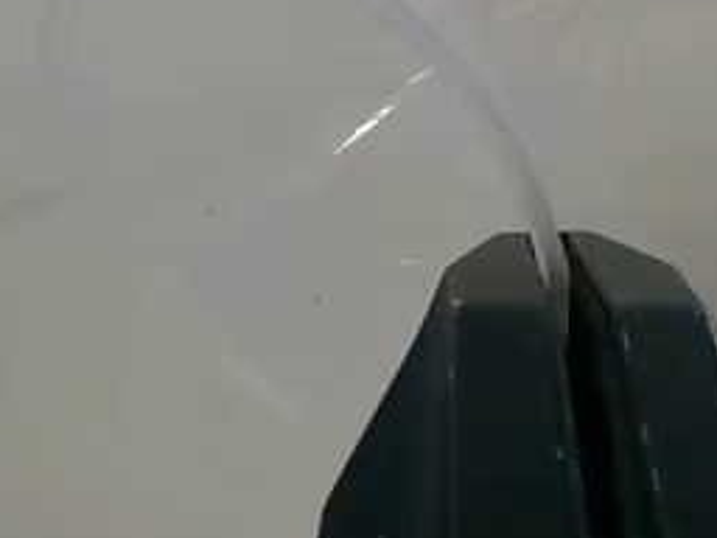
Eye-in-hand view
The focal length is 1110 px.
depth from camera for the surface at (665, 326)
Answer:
7.3 centimetres.
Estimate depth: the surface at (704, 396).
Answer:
6.7 centimetres.
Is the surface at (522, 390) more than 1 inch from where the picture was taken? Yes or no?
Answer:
Yes.
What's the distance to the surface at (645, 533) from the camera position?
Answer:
6.1 centimetres.
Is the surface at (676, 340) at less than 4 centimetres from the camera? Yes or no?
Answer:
No.
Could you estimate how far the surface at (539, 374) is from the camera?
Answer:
6.9 centimetres.
